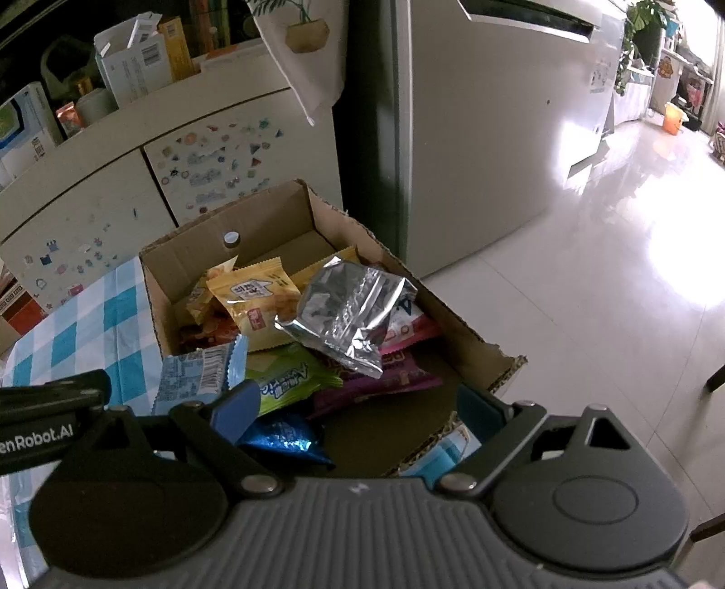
**I'd like the distance from the camera to the silver bag at (349, 312). Answer in m. No need to be exact. Digits only.**
0.21

**Determine whether the cardboard box at (266, 223) is positioned at a distance of less than 0.2 metres from the camera.**
no

**Please report the distance between the lens and the spot at (312, 210). Answer in m. No need to be exact. Digits only.**
0.36

**Looking at this photo, what's the depth of the spot at (595, 169) in m? No need to be exact. Digits only.**
1.03

**If I'm looking through this camera, how far away is the spot at (434, 220) in m? No need to be exact. Digits only.**
0.57

**I'd like the distance from the camera to the spot at (518, 67). Answer in m. No need to be exact. Digits only.**
0.40

**How far is the cardboard box at (266, 223) to the silver bag at (349, 312) in m? No need to be exact. Digits only.**
0.19

